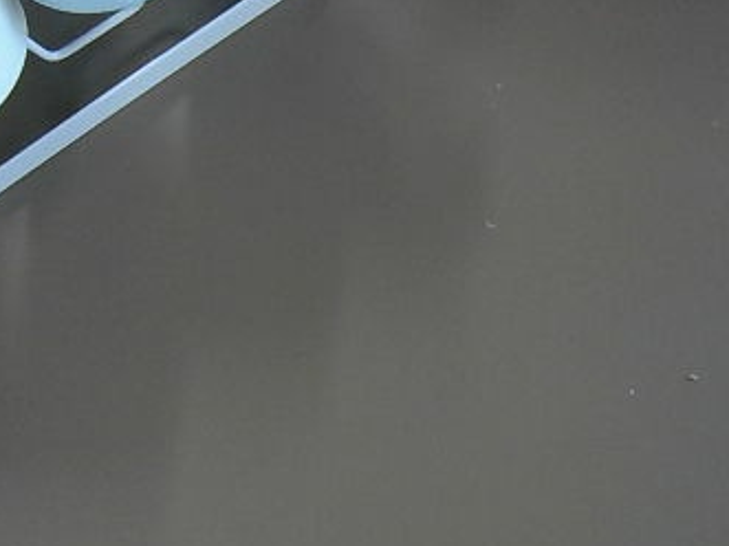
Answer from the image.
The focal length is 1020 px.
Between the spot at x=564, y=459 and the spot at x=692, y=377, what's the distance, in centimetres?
5.3 centimetres.
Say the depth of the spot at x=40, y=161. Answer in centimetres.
39.2 centimetres.
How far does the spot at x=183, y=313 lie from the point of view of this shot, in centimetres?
37.7 centimetres.
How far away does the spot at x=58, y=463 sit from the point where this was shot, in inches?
14.7 inches.
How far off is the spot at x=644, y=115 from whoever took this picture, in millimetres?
371 millimetres.
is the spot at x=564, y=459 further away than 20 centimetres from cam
Yes.
